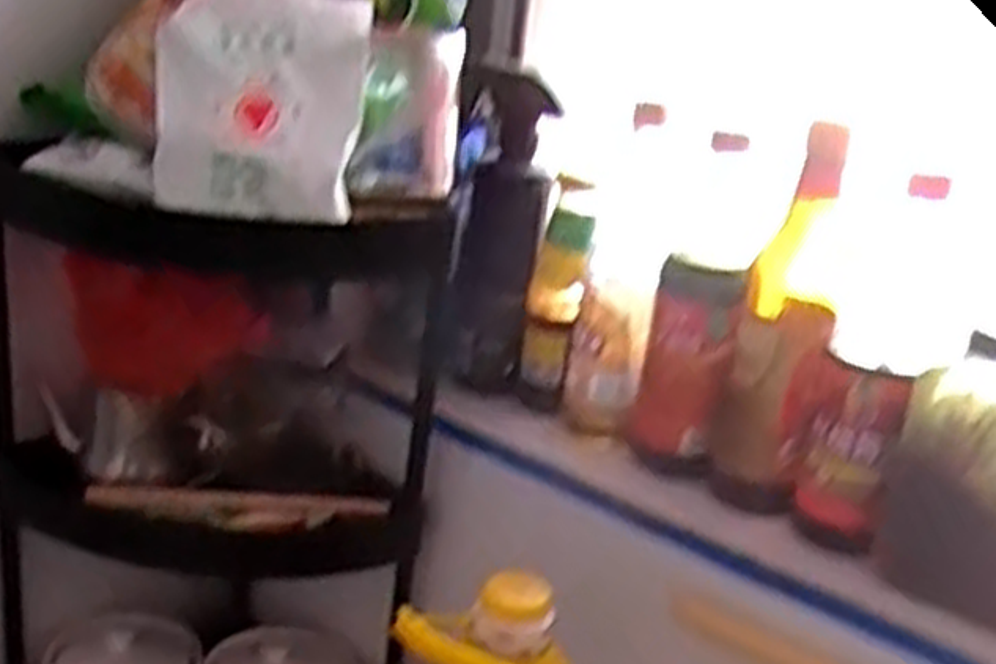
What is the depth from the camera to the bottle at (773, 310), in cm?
77.8
